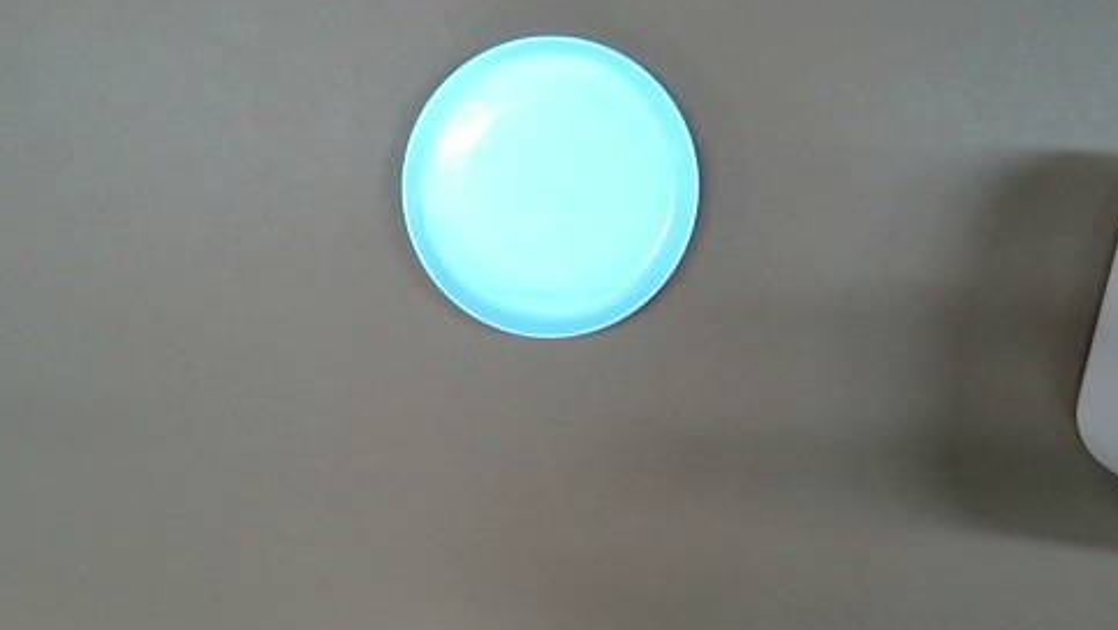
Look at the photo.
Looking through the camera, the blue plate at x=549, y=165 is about 0.568 metres away.
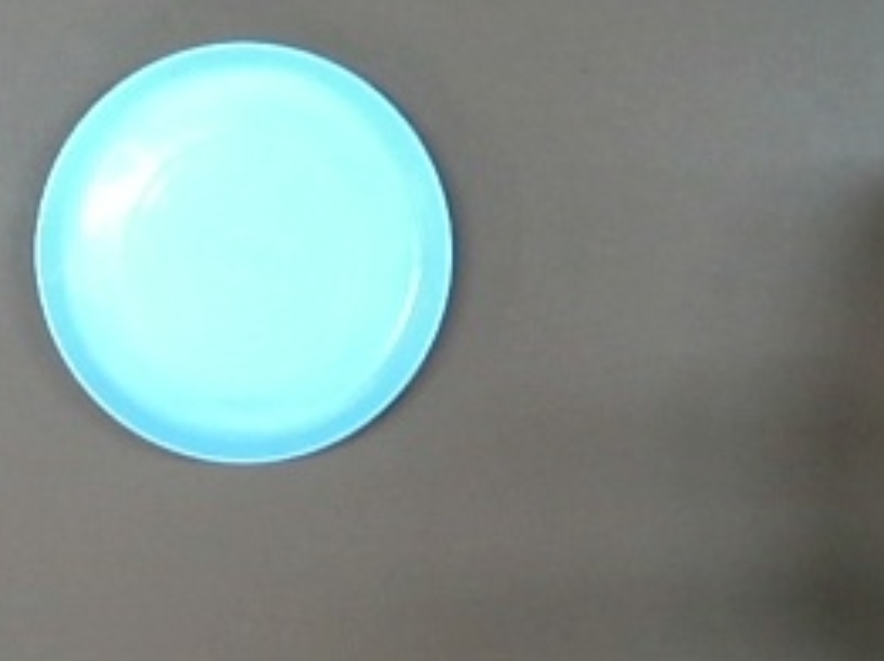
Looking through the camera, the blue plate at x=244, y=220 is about 0.590 metres away.
